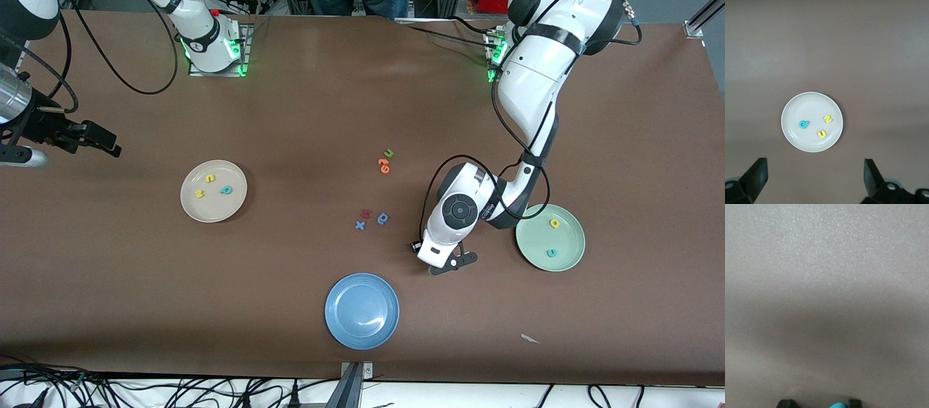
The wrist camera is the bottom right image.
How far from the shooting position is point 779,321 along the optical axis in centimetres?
15.2

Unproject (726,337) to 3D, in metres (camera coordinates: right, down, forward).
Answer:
(-0.054, 0.017, 0.154)

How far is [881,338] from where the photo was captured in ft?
0.49

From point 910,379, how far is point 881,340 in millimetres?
27

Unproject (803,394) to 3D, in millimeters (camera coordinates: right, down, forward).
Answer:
(-13, 49, 156)

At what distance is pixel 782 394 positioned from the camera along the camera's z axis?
0.512 ft

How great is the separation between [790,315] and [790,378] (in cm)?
3.5

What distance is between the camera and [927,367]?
0.15m

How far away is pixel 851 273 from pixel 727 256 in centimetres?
6.5

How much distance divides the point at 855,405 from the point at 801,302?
0.06m

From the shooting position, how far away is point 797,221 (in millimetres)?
146

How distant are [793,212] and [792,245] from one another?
17mm

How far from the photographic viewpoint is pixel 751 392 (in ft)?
0.51

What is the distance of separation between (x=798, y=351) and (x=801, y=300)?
0.091 ft

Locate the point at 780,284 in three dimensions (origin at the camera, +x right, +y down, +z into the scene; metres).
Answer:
(-0.024, -0.011, 0.150)

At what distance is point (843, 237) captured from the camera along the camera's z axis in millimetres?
146

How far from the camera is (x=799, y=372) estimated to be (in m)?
0.15

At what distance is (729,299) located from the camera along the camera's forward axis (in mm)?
152
